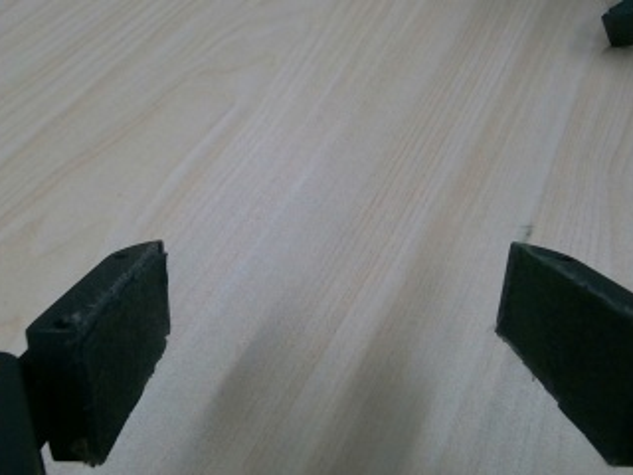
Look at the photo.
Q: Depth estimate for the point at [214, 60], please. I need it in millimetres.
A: 191
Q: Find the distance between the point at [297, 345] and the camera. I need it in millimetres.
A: 132
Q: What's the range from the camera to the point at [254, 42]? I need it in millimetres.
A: 198
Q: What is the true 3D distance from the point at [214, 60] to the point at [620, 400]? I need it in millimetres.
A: 187
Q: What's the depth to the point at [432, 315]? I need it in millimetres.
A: 138
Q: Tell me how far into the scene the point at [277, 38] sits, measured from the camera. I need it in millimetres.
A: 199
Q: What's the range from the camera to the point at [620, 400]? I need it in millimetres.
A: 69
